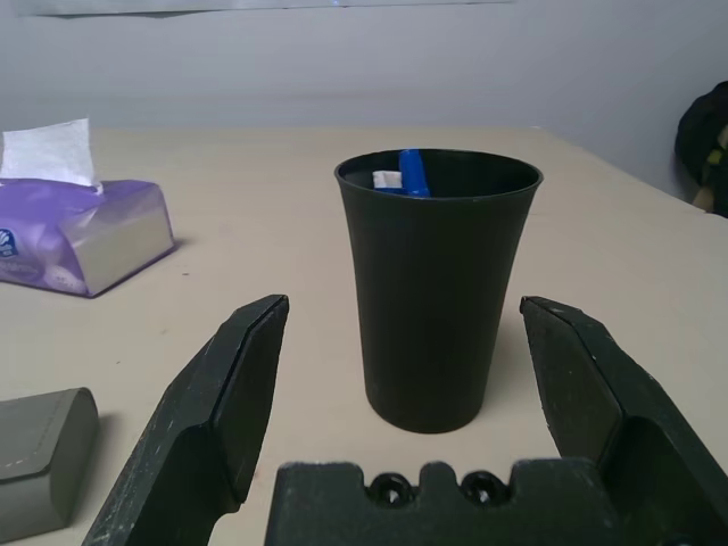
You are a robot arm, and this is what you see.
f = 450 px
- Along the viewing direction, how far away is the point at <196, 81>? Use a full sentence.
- In this image, the depth of the point at <196, 81> is roughly 1315 mm.
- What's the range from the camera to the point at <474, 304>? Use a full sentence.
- The point at <474, 304> sits 179 mm from the camera.
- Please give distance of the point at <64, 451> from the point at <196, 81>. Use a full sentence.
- A string stretched from the point at <64, 451> to the point at <196, 81> would measure 1354 mm.
